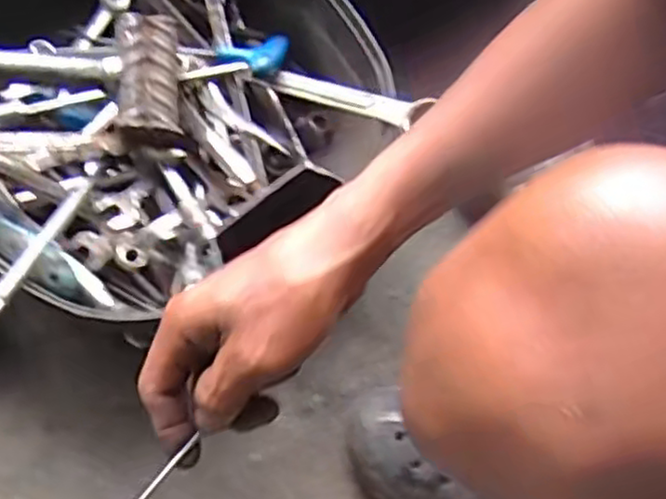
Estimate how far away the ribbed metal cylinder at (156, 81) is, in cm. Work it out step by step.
Endpoints: (140, 14), (152, 148)
Physical size ≈ 11.0 cm
Apparent size = √((152 - 140)² + (148 - 14)²) = 135 px
Focal length ≈ 730 px
Depth = focal length · physical size / apparent size = 730 · 11.0 / 135 = 59.5 cm
